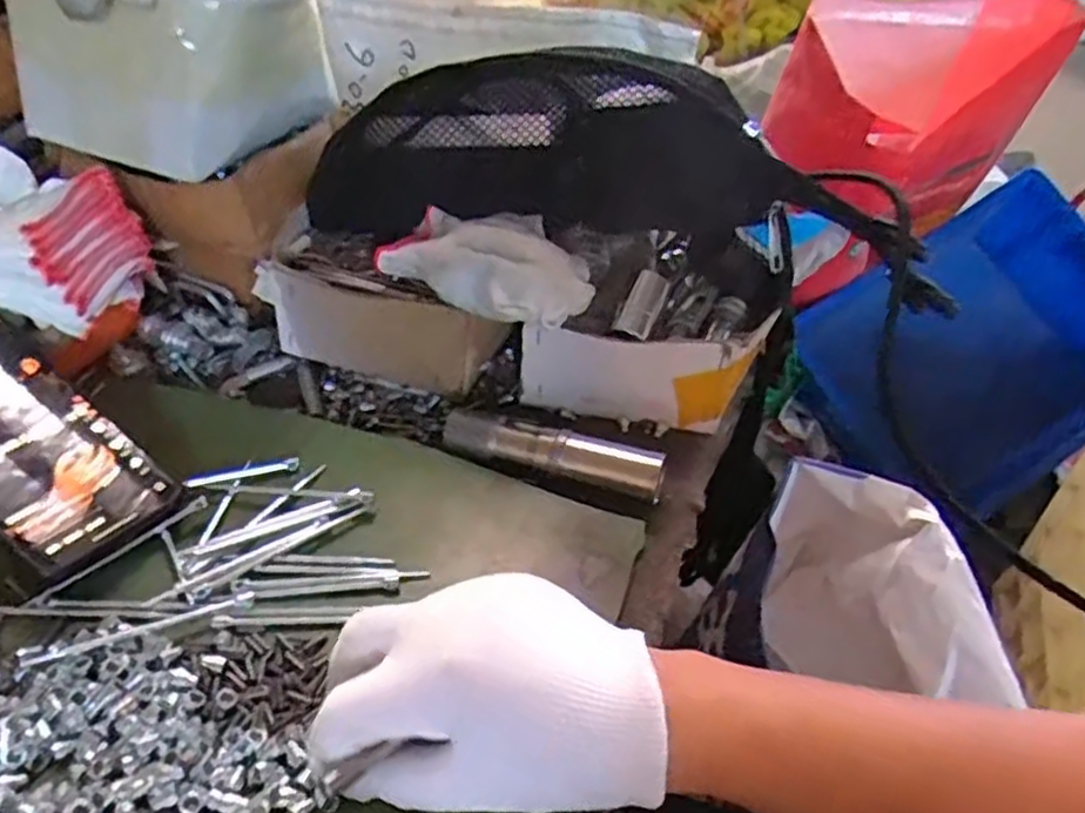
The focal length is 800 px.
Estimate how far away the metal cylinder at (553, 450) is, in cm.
43.5
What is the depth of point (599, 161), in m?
0.44
